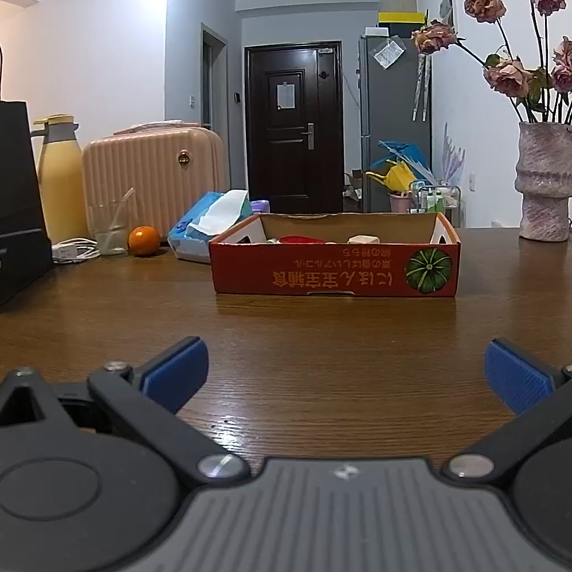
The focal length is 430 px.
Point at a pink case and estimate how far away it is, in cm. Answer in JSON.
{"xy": [155, 171], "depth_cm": 79.2}
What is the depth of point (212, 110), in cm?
422.2
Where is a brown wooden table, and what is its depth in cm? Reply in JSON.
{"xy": [347, 372], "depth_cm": 36.8}
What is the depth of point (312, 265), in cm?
53.8
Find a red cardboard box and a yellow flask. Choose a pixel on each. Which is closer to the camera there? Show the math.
Red cardboard box: at (336, 277), depth: about 54.1 cm
Yellow flask: at (61, 183), depth: about 80.0 cm
Compare the depths: 54.1 < 80.0
Closer to the camera: red cardboard box
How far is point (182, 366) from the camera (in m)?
0.115
